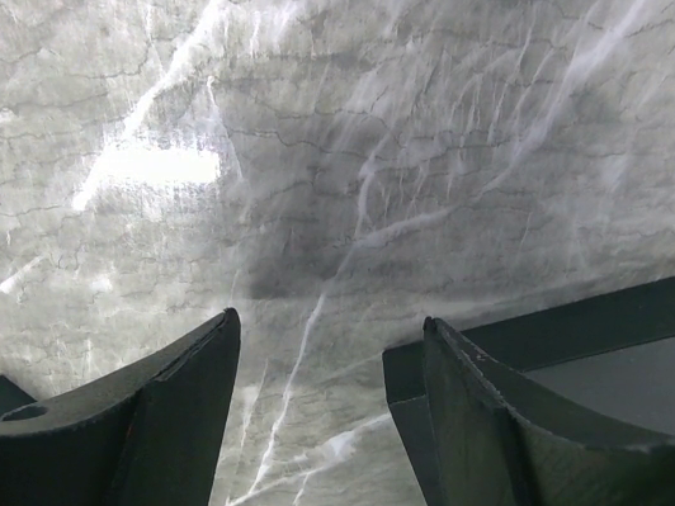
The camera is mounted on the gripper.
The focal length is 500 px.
| point (376, 395) observed depth (m) | 0.186 |
| point (358, 67) z distance from camera (m) | 0.128 |
| farther of point (81, 310) and point (635, 436) | point (81, 310) |
| point (94, 57) distance to camera (m) | 0.127 |
| point (481, 22) range from camera (m) | 0.122 |
| lens-to-point (569, 190) distance (m) | 0.144 |
